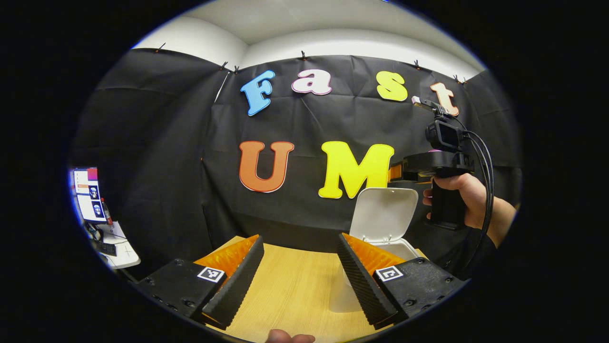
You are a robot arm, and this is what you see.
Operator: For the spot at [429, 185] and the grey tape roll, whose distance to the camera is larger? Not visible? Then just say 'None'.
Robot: None
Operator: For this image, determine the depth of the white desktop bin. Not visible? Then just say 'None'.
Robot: 303 millimeters or so.
